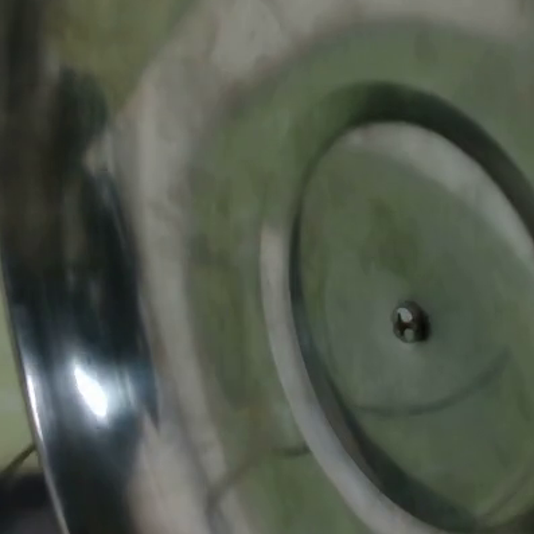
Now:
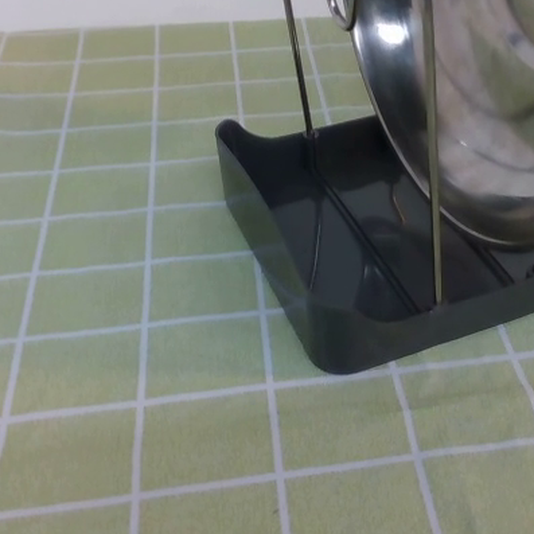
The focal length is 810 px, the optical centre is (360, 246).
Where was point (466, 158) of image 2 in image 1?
out of view
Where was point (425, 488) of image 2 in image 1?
out of view
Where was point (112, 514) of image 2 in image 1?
out of view
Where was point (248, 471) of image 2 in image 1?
out of view
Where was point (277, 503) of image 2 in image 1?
out of view
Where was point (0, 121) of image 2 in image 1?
out of view
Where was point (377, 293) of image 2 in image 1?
out of view
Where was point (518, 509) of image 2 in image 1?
out of view
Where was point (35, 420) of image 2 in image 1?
out of view
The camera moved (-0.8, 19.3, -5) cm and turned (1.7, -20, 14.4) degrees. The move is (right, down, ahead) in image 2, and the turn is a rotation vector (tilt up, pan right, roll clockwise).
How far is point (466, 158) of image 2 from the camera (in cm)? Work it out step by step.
Match in image 1: out of view, so can't triangulate
Depth by eye ~ 37.1 cm
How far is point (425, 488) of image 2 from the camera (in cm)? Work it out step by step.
Match in image 1: out of view, so can't triangulate
Depth by eye ~ 29.2 cm
